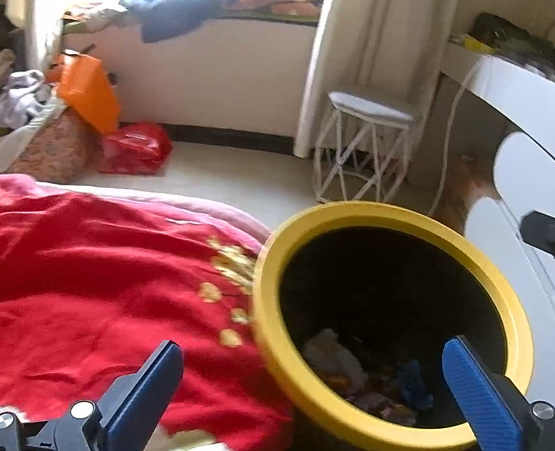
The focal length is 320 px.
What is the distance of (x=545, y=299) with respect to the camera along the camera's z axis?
41.8 cm

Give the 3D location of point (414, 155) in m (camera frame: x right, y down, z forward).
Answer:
(0.630, -0.338, 1.377)

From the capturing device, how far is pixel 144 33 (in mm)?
1230

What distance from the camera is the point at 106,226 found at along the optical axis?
0.289m

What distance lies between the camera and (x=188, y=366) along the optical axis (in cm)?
21.0

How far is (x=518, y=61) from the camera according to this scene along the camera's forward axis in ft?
2.665

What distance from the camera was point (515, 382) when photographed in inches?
7.38

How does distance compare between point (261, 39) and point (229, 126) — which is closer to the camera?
point (261, 39)

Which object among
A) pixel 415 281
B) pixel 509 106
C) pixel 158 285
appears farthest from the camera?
pixel 509 106

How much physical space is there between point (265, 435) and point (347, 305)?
0.823 feet

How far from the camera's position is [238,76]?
1.360 meters

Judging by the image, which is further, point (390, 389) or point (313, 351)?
point (313, 351)

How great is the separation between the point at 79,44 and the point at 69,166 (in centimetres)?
71.6

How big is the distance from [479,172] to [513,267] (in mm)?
622

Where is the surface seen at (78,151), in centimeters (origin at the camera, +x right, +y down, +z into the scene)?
(-93.1, -36.5, 125.8)

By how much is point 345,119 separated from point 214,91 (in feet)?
2.228

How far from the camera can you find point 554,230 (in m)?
0.117

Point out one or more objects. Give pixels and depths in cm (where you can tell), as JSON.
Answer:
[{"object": "white wire stool", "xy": [366, 155]}, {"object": "red bag", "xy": [133, 148], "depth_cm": 131.8}, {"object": "red flowered blanket", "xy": [50, 290], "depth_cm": 24.3}]
